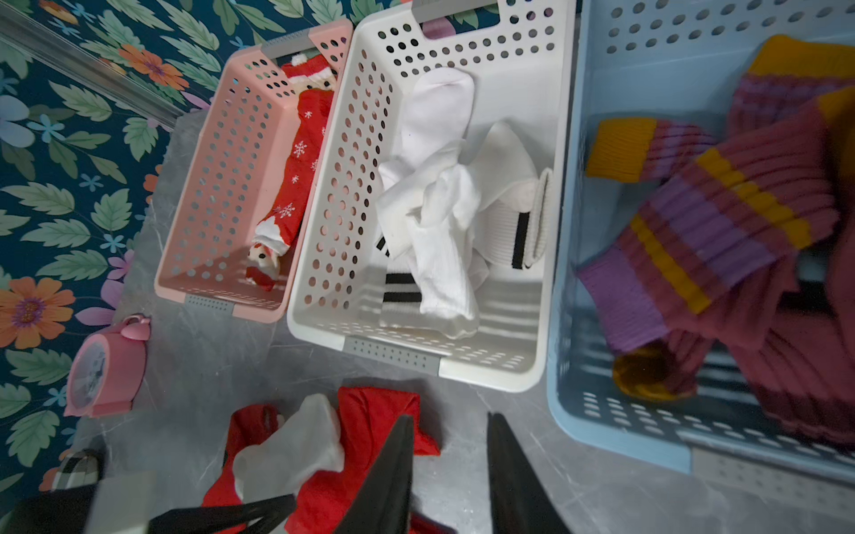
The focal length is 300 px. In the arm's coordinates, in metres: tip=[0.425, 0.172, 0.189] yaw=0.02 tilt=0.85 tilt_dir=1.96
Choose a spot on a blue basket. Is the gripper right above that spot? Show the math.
Blue basket: at (601, 416)
Where the gripper would land: (523, 389)
Error right in the picture ≈ 0.052 m
Error up in the picture ≈ -0.008 m
Picture right, in the arm's axes = (cos(yaw), sin(yaw)) = (cos(0.02), sin(0.02)) = (1.000, 0.020)
Picture up, in the arm's axes = (-sin(yaw), cos(yaw)) = (-0.020, 1.000)
Move = error right * picture right + error up * picture up = 0.052 * (1.000, 0.020) + (-0.008) * (-0.020, 1.000) = (0.052, -0.007) m
New position = tip + move = (0.425, 0.172) + (0.052, -0.007) = (0.477, 0.165) m
Length of the move = sqrt(0.052^2 + (-0.007)^2) = 0.052 m
Lined up (within 0.02 m)? 0.052 >= 0.02, so no
